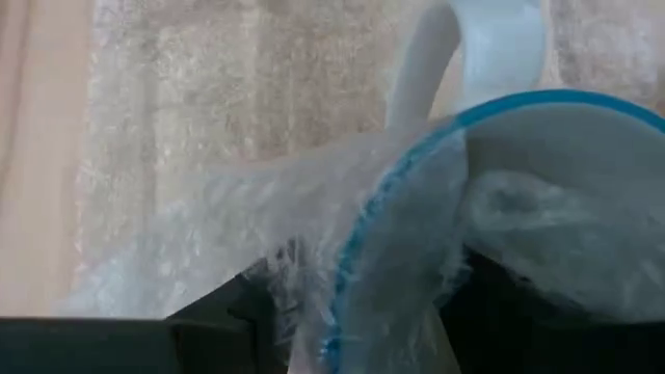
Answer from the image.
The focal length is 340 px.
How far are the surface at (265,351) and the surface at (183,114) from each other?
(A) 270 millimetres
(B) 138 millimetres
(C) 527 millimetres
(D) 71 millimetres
(B)
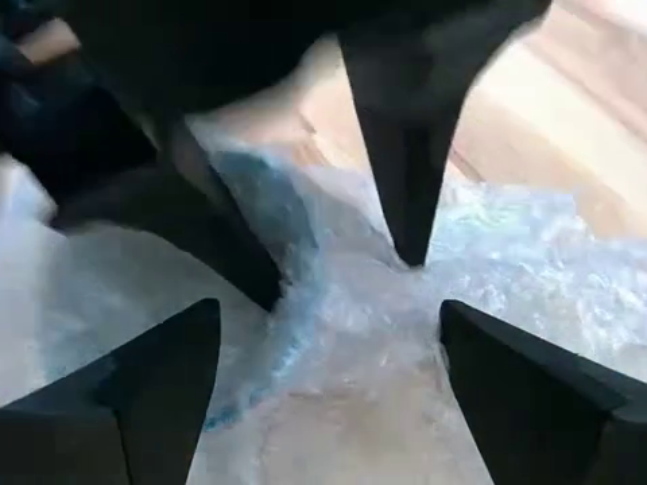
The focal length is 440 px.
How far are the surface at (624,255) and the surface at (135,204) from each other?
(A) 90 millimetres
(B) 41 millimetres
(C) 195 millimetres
(C)
